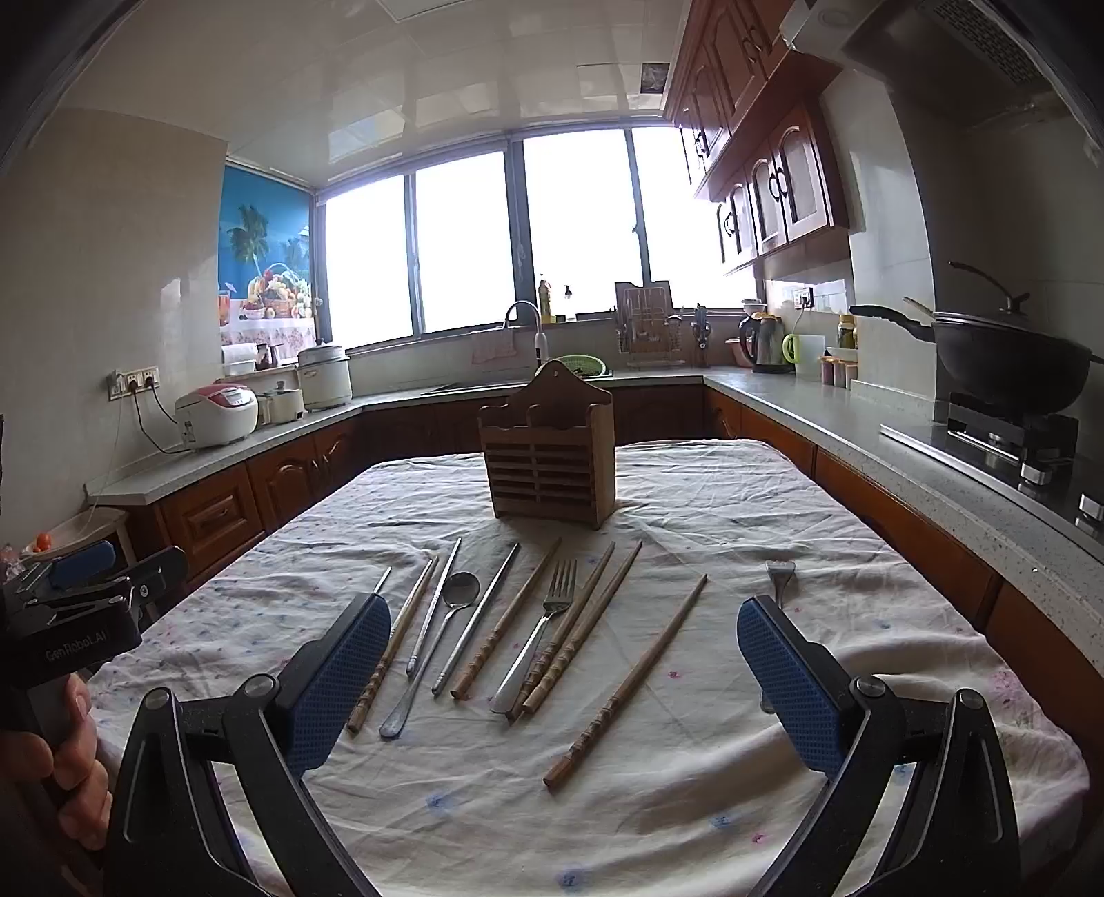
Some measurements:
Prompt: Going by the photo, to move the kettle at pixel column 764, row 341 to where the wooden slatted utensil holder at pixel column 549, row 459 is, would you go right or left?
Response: Left

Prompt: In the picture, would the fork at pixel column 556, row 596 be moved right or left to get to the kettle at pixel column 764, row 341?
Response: Right

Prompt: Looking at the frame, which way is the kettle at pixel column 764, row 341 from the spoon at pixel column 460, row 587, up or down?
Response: Up

